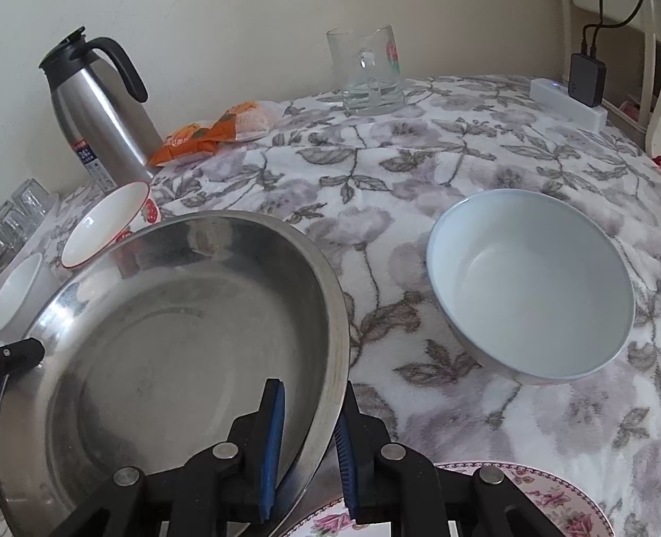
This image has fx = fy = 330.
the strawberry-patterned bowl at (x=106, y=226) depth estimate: 29 cm
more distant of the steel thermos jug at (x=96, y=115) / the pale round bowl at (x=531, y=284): the steel thermos jug
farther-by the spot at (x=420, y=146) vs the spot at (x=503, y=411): 17 cm
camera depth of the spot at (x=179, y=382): 16 cm
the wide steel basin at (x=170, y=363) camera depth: 17 cm
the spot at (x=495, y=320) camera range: 16 cm
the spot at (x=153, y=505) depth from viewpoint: 5 cm
